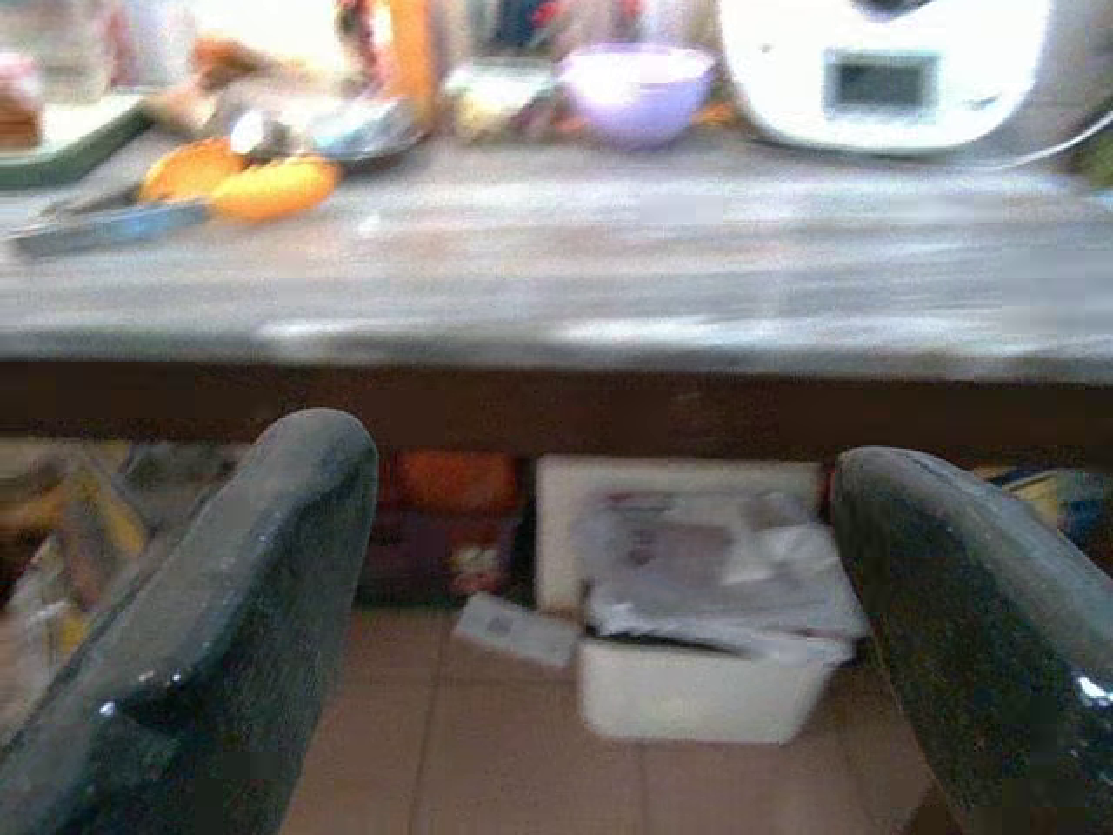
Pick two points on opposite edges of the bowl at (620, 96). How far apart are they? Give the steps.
Physical size ≈ 12.7 cm
Edge pixels: (569, 96), (706, 96)
Size in the image = 706 − 569 = 137 px
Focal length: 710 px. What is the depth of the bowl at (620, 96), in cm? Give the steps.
Distance from the camera = focal length × physical size / size in the image = 710 × 12.7 / 137 = 65.8 cm
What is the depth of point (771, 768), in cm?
89.3
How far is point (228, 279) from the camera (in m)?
0.39
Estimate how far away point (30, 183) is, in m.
0.51
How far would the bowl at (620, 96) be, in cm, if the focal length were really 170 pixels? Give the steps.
Distance from the camera = focal length × physical size / size in the image = 170 × 12.7 / 137 = 15.8 cm
